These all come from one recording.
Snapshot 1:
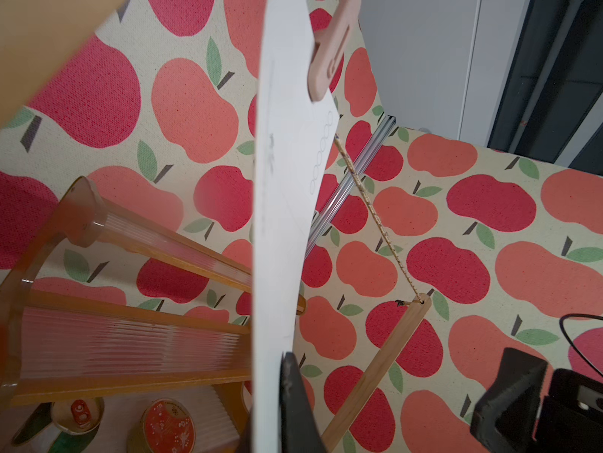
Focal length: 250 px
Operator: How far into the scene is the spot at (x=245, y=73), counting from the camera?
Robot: It's about 19.1 inches away.
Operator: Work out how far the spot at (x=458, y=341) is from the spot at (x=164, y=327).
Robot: They're about 25.9 inches apart.
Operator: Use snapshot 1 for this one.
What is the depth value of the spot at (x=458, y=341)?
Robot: Maybe 25.6 inches.
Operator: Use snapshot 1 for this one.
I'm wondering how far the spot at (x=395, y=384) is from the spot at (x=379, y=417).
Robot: It comes to 3.3 inches.
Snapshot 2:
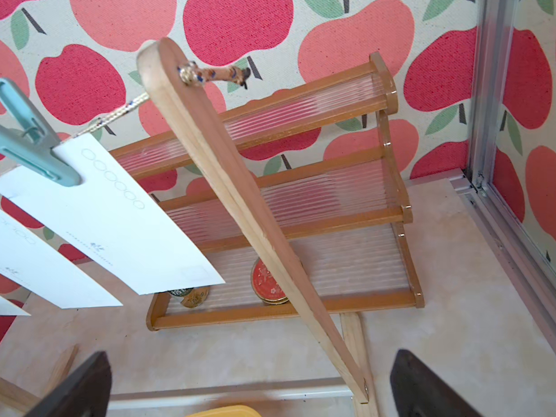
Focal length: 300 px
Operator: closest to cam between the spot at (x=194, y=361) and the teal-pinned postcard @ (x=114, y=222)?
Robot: The teal-pinned postcard @ (x=114, y=222), I think.
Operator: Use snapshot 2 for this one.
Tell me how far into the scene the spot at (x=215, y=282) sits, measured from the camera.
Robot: About 9.6 inches.
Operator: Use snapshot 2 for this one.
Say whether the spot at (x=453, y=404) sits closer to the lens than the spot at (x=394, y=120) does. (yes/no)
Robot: yes
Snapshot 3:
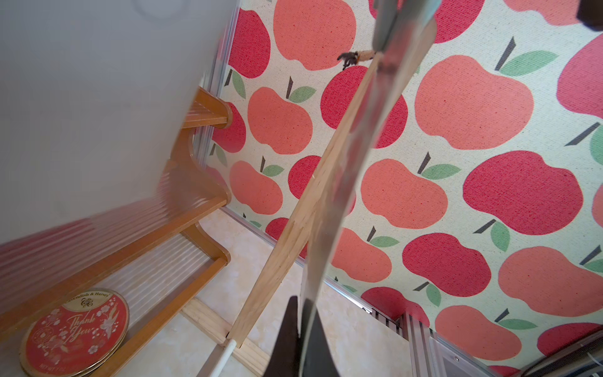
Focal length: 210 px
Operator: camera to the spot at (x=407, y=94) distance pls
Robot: Around 16.5 inches.
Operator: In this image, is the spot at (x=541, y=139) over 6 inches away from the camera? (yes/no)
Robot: yes
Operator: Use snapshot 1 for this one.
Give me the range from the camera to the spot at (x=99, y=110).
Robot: 13.0 inches.
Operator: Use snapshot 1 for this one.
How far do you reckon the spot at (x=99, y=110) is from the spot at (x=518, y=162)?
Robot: Roughly 37.6 inches in a straight line.
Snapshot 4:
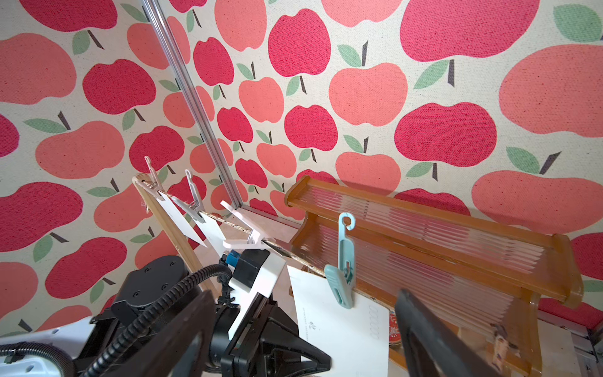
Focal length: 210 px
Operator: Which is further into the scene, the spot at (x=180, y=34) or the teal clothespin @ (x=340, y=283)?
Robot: It's the spot at (x=180, y=34).
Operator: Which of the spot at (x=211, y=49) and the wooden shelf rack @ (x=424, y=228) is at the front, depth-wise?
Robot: Looks like the wooden shelf rack @ (x=424, y=228).
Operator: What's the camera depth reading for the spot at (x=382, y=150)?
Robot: I'd say 21.9 inches.
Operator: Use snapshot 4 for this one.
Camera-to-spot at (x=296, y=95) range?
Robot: Roughly 24.1 inches from the viewpoint.
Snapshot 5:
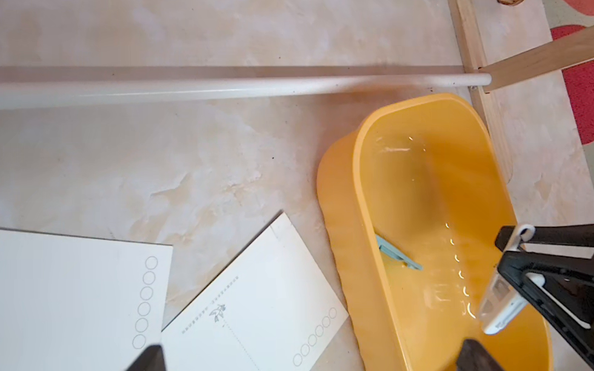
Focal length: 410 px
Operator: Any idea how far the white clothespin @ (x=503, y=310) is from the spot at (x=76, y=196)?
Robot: Around 10.2 inches, point to point.
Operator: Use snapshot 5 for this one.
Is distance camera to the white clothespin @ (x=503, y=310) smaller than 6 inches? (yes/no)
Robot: no
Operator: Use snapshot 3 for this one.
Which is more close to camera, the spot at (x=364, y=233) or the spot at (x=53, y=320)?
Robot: The nearer one is the spot at (x=53, y=320).
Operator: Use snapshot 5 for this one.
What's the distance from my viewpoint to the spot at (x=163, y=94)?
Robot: The depth is 10.4 inches.
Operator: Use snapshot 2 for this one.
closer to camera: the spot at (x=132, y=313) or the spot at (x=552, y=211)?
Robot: The spot at (x=552, y=211).
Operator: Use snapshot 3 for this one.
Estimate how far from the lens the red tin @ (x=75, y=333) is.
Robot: About 10.4 inches from the camera.
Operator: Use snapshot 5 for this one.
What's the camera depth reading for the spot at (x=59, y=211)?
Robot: The spot at (x=59, y=211) sits about 9.1 inches away.
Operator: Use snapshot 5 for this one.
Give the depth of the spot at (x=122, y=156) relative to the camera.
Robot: Somewhere near 9.9 inches.
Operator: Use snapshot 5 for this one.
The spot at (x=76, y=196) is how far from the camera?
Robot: About 9.3 inches from the camera.
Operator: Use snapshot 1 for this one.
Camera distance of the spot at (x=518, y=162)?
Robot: About 28.9 inches from the camera.
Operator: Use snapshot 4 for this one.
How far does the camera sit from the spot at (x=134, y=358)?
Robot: Close to 2.4 inches.
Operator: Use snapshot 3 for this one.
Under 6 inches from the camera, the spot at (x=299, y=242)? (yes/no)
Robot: no
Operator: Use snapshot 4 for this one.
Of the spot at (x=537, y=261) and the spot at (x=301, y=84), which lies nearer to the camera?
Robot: The spot at (x=537, y=261) is closer.
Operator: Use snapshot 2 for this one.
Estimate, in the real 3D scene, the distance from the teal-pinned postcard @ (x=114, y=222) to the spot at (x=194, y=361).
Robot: My estimate is 16.2 inches.
